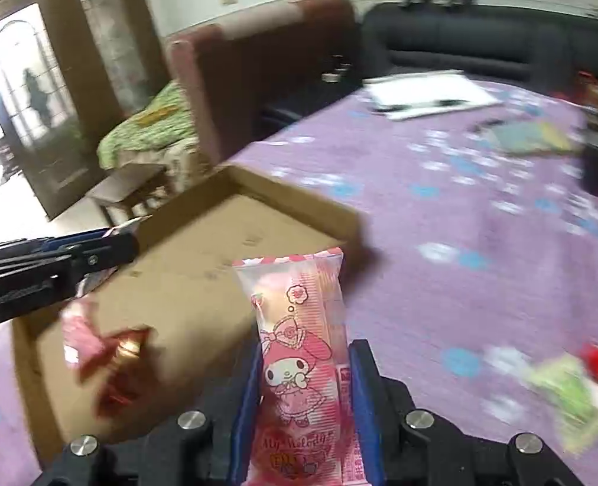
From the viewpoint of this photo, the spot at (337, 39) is 1.58 m away.
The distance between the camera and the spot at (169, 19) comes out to 2.68 m.
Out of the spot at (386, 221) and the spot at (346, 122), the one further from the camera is the spot at (346, 122).
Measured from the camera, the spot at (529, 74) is 1.03 m away.
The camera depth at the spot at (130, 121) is 2.28 m.
